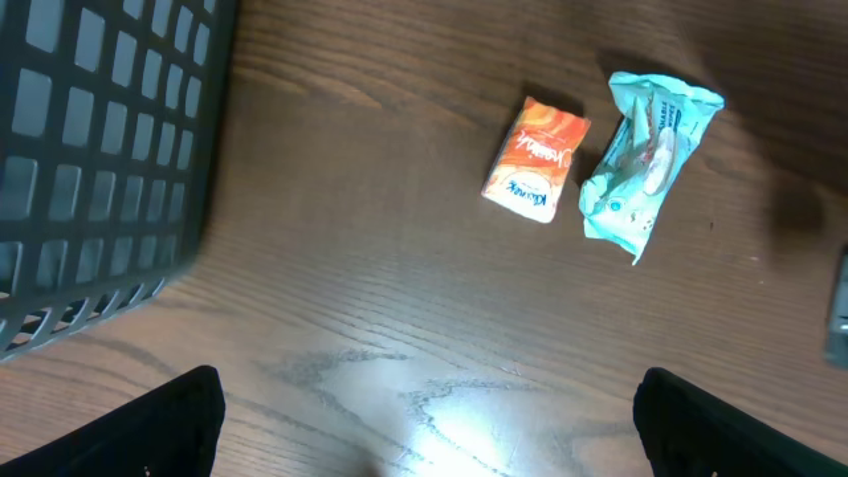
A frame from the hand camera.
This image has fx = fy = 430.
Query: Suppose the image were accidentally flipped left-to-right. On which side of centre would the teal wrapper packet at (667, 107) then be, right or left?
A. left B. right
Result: A
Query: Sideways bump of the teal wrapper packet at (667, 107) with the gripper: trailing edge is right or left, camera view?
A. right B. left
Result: B
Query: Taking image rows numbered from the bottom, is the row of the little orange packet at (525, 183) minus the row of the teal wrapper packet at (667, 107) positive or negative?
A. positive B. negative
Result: B
